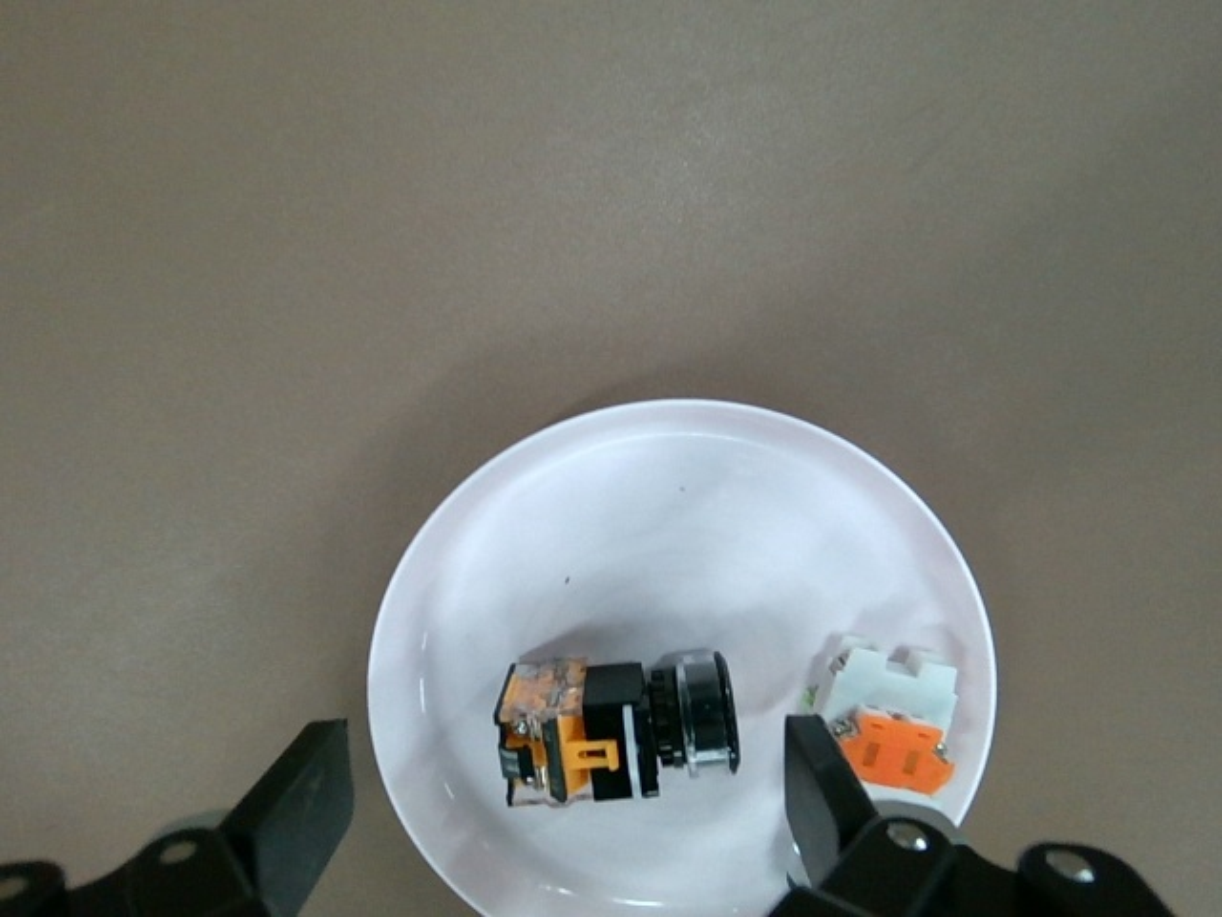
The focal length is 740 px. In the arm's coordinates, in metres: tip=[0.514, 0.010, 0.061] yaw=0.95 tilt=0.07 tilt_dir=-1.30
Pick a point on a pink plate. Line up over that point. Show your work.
Pink plate: pixel (495, 516)
Going straight down, the gripper lands at: (587, 617)
Offset right in the image ≈ -0.026 m
Offset up in the image ≈ 0.033 m
Image right, in the arm's axes = (cos(yaw), sin(yaw)) = (cos(0.95), sin(0.95)) = (0.582, 0.813)
Image up, in the arm's axes = (-sin(yaw), cos(yaw)) = (-0.813, 0.582)
Move = offset right × image right + offset up × image up = -0.026 × (0.582, 0.813) + 0.033 × (-0.813, 0.582) = (-0.042, -0.002) m
Goal = tip + move = (0.514, 0.010) + (-0.042, -0.002) = (0.472, 0.008) m
Distance to move = √((-0.042)² + (-0.002)²) = 0.042 m
Lined up already (within 0.02 m)? 0.042 ≥ 0.02, so no
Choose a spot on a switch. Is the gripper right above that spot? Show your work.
Switch: pixel (611, 734)
Going straight down, the gripper lands at: (587, 617)
Offset right in the image ≈ 0.009 m
Offset up in the image ≈ -0.022 m
Image right, in the arm's axes = (cos(yaw), sin(yaw)) = (cos(0.95), sin(0.95)) = (0.582, 0.813)
Image up, in the arm's axes = (-sin(yaw), cos(yaw)) = (-0.813, 0.582)
Move = offset right × image right + offset up × image up = 0.009 × (0.582, 0.813) + (-0.022) × (-0.813, 0.582) = (0.023, -0.005) m
Goal = tip + move = (0.514, 0.010) + (0.023, -0.005) = (0.537, 0.005) m
Distance to move = √(0.023² + (-0.005)²) = 0.024 m
Lined up (within 0.02 m)? 0.024 ≥ 0.02, so no
